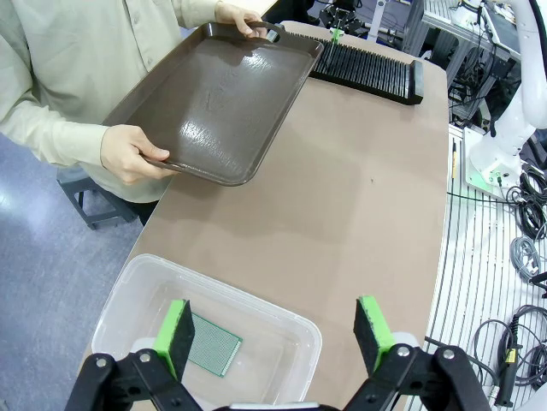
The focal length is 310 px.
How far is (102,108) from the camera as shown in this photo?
502 millimetres

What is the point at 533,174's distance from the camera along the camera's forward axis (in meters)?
0.856

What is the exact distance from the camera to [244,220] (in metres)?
0.606

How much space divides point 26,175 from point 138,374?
234.5 cm

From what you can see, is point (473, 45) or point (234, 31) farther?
point (473, 45)

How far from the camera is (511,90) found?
6.285 ft

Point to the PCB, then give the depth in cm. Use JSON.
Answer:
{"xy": [214, 351], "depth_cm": 48.8}

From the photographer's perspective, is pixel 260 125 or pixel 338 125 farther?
pixel 338 125

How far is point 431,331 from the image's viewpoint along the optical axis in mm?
636

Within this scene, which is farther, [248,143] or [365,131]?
[365,131]

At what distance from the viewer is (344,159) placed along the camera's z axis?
0.679 metres

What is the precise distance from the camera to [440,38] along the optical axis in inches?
73.48

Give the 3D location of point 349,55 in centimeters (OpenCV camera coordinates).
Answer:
(22.6, -46.3, 83.2)

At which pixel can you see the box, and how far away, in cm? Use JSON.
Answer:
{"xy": [291, 321], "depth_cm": 44.2}

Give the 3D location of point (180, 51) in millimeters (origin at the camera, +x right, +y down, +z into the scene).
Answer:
(-195, -328, 567)

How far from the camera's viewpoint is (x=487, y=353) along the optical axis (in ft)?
1.971

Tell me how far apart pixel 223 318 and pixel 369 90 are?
0.676 meters

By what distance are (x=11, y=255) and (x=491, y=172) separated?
2443 millimetres

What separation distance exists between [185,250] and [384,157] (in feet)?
1.592
